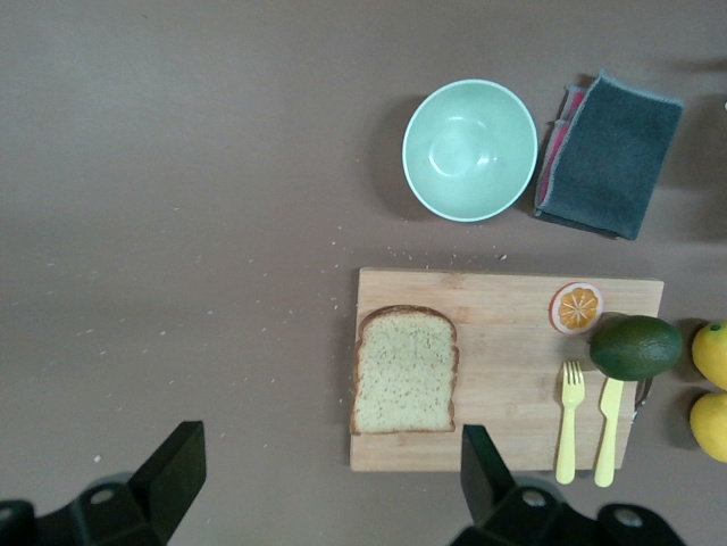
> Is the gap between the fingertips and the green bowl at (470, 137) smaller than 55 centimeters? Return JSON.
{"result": true}
